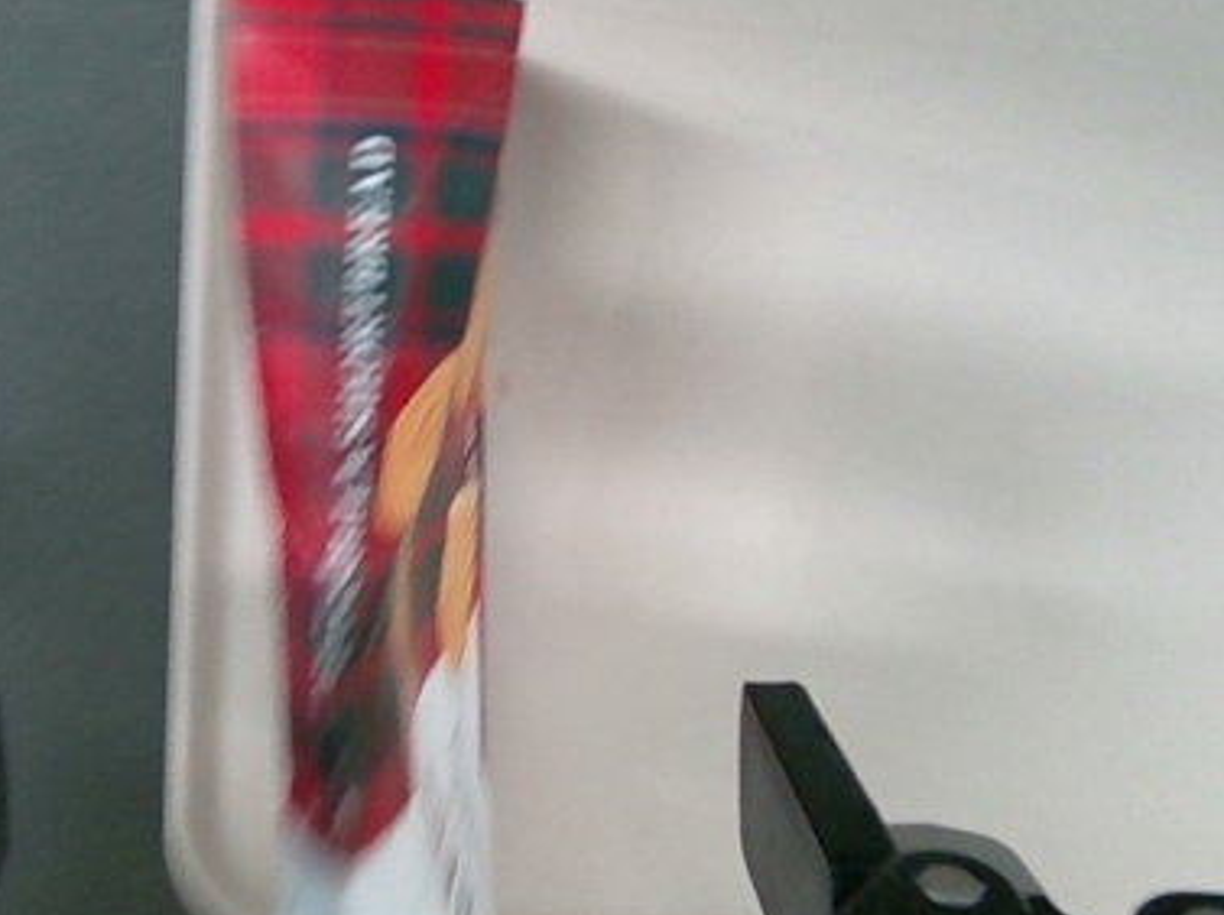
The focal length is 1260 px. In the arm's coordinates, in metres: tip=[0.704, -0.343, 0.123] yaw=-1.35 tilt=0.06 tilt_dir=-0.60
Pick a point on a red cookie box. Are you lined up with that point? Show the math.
Red cookie box: pixel (374, 475)
Going straight down, the gripper lands at: (365, 677)
Offset right in the image ≈ 0.002 m
Offset up in the image ≈ 0.028 m
Image right, in the arm's axes = (cos(yaw), sin(yaw)) = (cos(-1.35), sin(-1.35)) = (0.219, -0.976)
Image up, in the arm's axes = (-sin(yaw), cos(yaw)) = (0.976, 0.219)
Move = offset right × image right + offset up × image up = 0.002 × (0.219, -0.976) + 0.028 × (0.976, 0.219) = (0.028, 0.004) m
New position = tip + move = (0.704, -0.343) + (0.028, 0.004) = (0.732, -0.339) m
Distance to move = √(0.028² + 0.004²) = 0.028 m
Lined up (within 0.02 m)? 0.028 ≥ 0.02, so no
